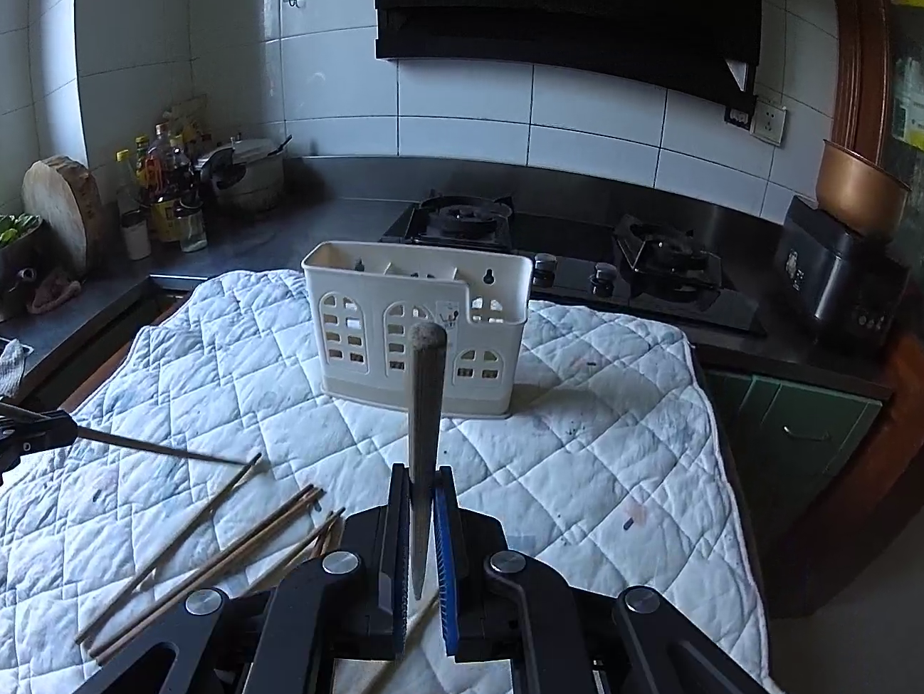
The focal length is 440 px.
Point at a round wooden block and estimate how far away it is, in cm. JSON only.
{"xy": [58, 187], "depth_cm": 61.8}
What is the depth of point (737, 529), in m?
0.293
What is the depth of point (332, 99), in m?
0.973
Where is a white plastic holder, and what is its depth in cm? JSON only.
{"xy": [366, 291], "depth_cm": 35.4}
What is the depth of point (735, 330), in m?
0.598
